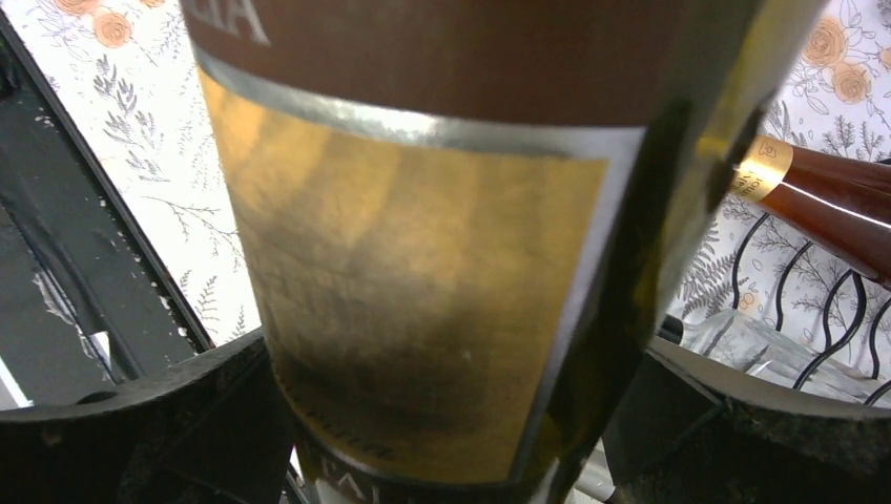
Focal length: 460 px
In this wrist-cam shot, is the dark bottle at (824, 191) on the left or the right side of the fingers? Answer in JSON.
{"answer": "right"}
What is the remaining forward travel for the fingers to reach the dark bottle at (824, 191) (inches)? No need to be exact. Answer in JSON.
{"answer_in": 3}
